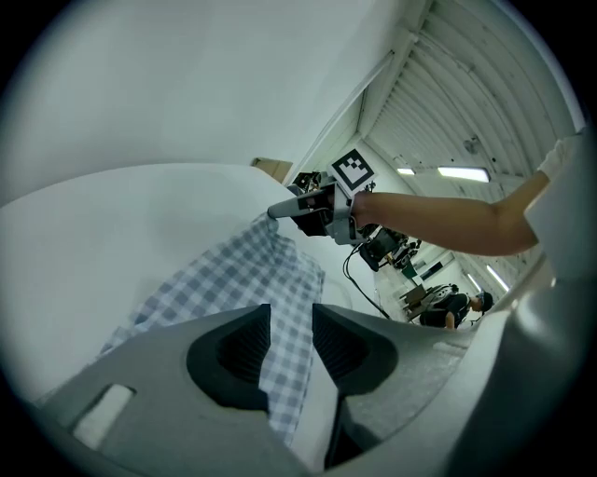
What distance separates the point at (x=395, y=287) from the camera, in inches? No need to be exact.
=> Depth: 143 inches.
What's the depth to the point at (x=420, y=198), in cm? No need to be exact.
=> I'd say 18 centimetres.
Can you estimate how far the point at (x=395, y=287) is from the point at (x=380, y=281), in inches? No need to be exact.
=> About 38 inches, straight-line.
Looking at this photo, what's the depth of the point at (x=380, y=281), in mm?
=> The camera is 3251 millimetres from the point at (x=380, y=281).
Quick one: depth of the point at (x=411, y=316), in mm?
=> It's about 2768 millimetres away.
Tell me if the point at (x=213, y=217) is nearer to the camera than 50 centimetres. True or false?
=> true
